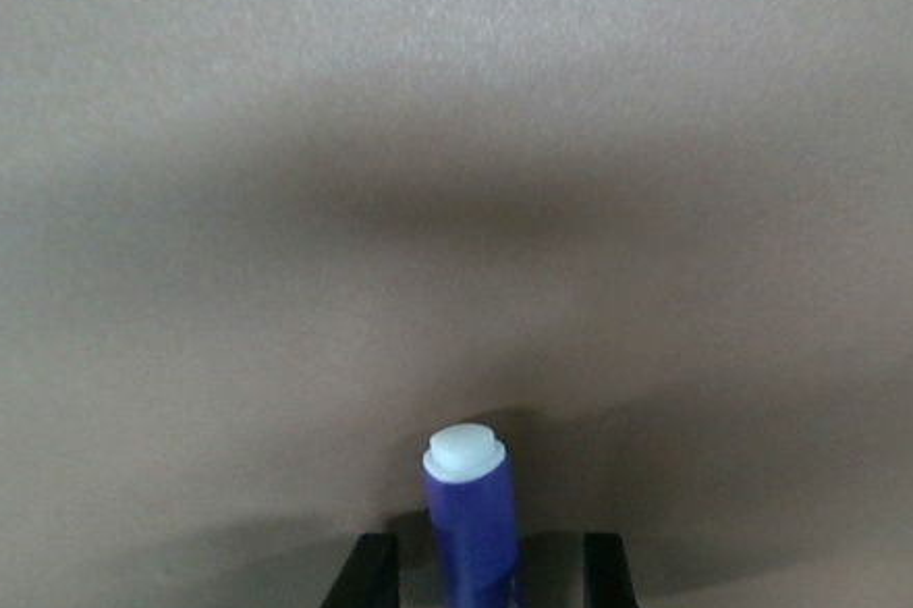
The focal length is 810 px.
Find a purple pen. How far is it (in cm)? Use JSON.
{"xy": [469, 476], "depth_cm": 13.9}
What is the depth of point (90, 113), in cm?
13.1
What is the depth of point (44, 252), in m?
0.136
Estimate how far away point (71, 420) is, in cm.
14.4
